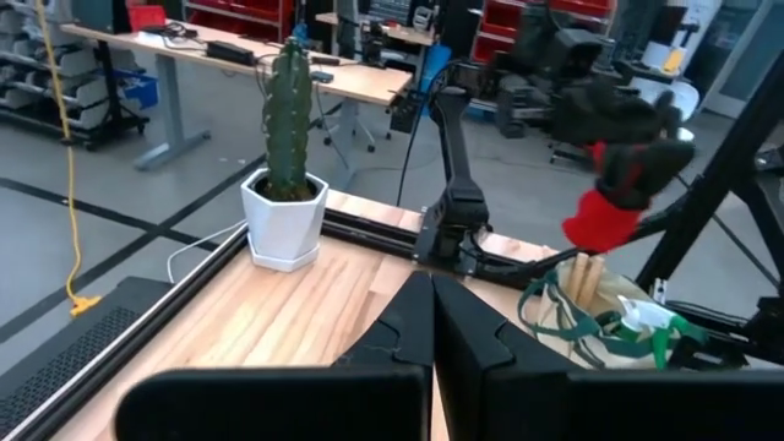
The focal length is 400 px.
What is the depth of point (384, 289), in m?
0.705
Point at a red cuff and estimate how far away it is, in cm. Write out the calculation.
Pixel: (603, 224)
Edge pixels: (577, 213), (627, 237)
Size in pixels = sqrt((627 - 577)^2 + (237 - 213)^2) = 55 px
Real size: about 5.6 cm
Distance from the camera = focal length * real size / size in pixels = 400 * 5.6 / 55 = 40.7 cm
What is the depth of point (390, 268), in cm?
75.8
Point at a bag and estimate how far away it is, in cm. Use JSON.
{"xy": [581, 331], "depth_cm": 50.3}
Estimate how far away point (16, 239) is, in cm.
183.0
